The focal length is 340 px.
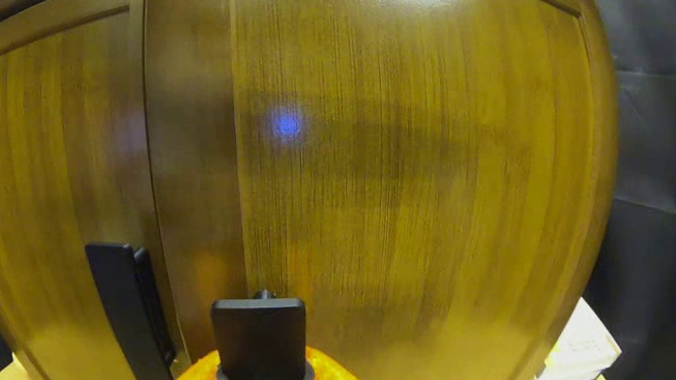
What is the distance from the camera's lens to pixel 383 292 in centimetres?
17.0

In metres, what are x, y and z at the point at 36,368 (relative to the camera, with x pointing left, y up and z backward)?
(0.327, -0.232, -0.202)

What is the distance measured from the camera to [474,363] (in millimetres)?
206

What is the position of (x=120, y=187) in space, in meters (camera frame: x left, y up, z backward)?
(0.124, 0.003, -0.162)

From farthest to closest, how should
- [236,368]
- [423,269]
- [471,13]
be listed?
[423,269] > [471,13] > [236,368]

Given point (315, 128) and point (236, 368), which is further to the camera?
point (315, 128)

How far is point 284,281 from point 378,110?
103 mm

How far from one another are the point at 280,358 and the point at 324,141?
100 mm

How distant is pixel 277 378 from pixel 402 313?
9.9cm

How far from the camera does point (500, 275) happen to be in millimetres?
174

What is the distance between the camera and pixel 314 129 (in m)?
0.140

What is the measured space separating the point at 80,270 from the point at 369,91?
0.738 ft

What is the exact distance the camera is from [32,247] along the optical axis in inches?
6.49

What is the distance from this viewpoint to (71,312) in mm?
183

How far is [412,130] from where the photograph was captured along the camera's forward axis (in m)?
0.144

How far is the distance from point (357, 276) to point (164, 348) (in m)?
0.134

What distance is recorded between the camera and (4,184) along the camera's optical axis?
0.149 m

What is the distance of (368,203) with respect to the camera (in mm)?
152

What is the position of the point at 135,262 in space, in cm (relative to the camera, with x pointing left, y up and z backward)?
(10.7, -4.4, -14.9)

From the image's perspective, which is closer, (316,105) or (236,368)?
(236,368)

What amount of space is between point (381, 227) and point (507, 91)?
99mm

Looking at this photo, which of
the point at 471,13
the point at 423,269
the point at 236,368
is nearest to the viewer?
the point at 236,368

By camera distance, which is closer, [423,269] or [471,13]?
[471,13]
